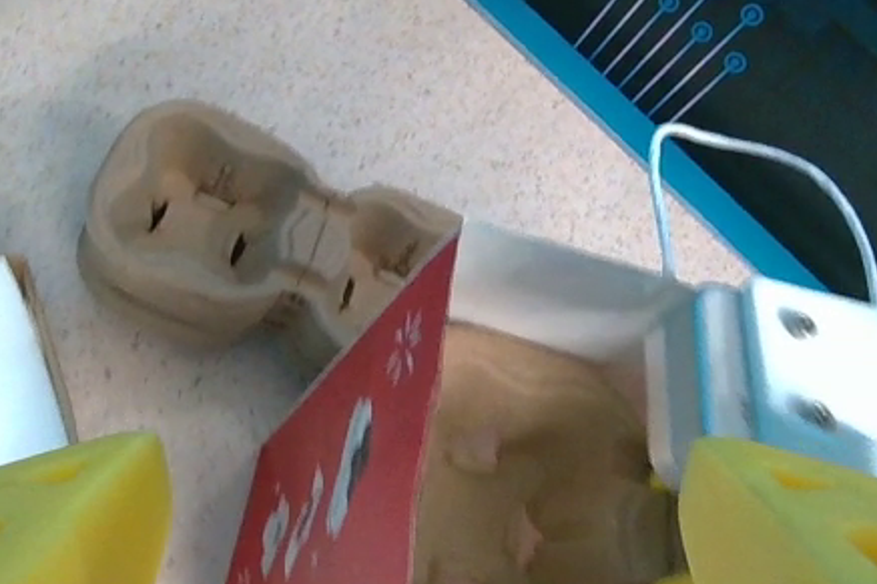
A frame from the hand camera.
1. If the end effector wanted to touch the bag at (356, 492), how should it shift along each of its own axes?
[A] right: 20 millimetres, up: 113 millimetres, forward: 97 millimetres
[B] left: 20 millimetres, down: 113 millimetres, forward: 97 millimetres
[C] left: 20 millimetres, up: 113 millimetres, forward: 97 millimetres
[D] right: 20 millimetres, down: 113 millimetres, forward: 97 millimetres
[B]
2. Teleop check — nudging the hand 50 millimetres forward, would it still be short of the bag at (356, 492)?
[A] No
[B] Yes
[B]
